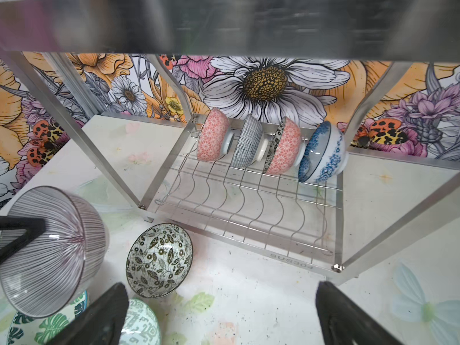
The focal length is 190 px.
For the fine-striped bowl located at x=49, y=271 to get to the black-white floral bowl located at x=159, y=262, it must be dragged across the image to the right.
With respect to the pink bowl located at x=216, y=124, the blue-and-white floral bowl located at x=323, y=162 is positioned to the right in the frame.
The vertical direction in the picture that takes the fine-striped bowl located at x=49, y=271 to the blue-and-white floral bowl located at x=323, y=162 is up.
versus the fine-striped bowl located at x=49, y=271, the black-white floral bowl located at x=159, y=262 in camera depth: farther
the depth move for the blue-and-white floral bowl located at x=323, y=162 to reach the fine-striped bowl located at x=49, y=271, relative to the camera, is closer
